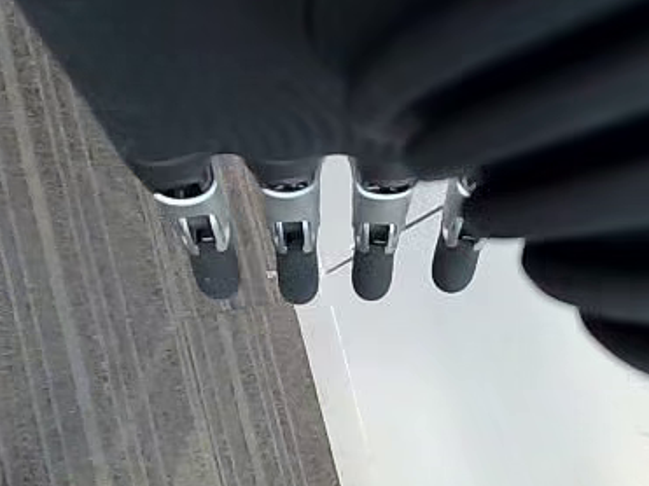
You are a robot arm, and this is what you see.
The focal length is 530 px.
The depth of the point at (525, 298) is 39.6 cm.
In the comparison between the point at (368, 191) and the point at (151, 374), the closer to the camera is the point at (368, 191).
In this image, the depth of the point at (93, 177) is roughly 62.6 cm.
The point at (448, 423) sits 50.7 cm from the camera.
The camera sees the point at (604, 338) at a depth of 7.6 cm.
